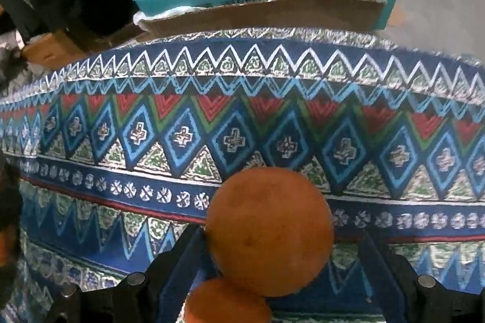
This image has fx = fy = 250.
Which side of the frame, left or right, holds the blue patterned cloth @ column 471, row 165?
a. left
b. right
b
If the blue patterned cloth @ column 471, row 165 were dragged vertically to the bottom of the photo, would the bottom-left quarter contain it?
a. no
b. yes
a
